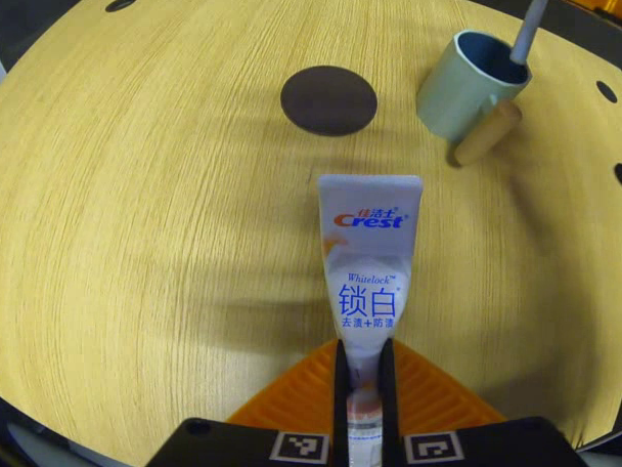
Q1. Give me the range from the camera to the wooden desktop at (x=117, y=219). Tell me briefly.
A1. It's 265 millimeters away.

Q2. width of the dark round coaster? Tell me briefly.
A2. I'd put it at 115 millimeters.

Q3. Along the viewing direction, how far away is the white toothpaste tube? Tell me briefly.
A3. 132 millimeters from the camera.

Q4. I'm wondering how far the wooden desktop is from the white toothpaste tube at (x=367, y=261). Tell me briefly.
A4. About 282 millimeters, straight-line.

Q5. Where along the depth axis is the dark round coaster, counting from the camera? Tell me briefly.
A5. 362 millimeters.

